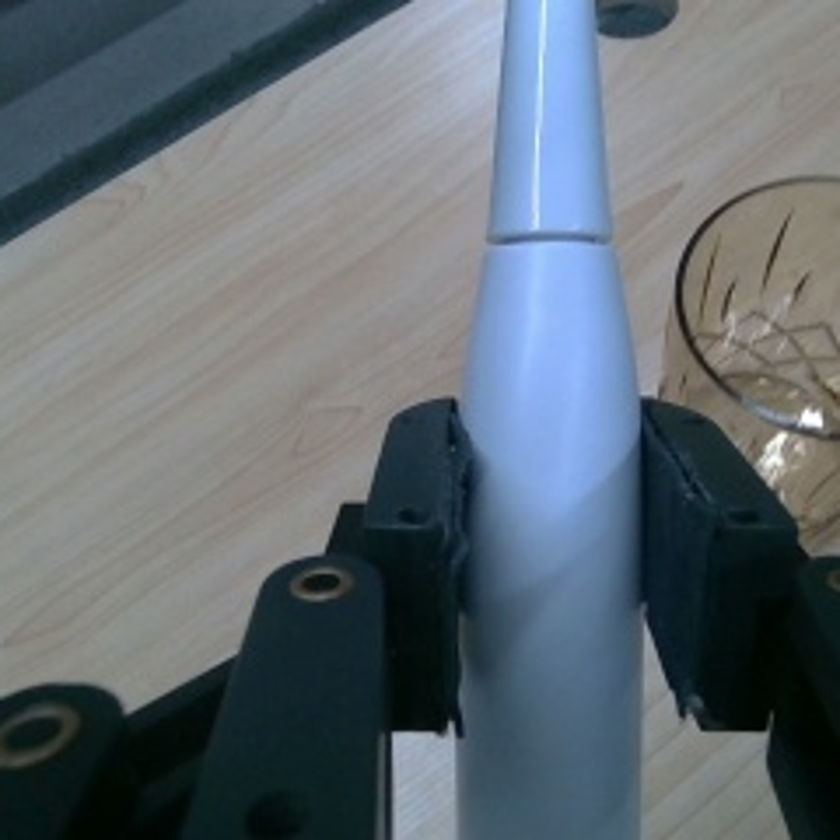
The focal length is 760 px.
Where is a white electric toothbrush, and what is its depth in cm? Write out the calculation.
Pixel: (551, 474)
Edges: (463, 420), (638, 420)
Size in pixels = 638 - 463 = 175 px
Physical size: about 2.2 cm
Distance from the camera = focal length * physical size / size in pixels = 760 * 2.2 / 175 = 9.6 cm
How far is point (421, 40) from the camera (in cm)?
38.9
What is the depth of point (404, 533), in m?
0.075
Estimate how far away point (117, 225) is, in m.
0.359
